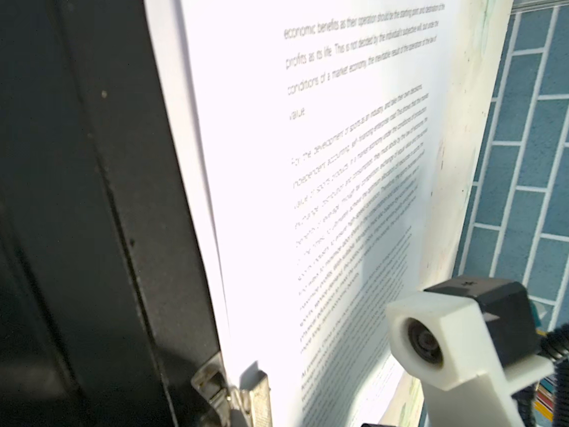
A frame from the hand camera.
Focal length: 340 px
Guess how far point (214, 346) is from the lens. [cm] 9.1 centimetres
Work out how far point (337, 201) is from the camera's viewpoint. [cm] 14.4 centimetres
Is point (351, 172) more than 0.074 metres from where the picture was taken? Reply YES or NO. YES
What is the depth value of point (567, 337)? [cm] 15.5 centimetres
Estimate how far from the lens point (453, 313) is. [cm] 13.6 centimetres
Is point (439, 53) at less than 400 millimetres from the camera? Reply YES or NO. YES
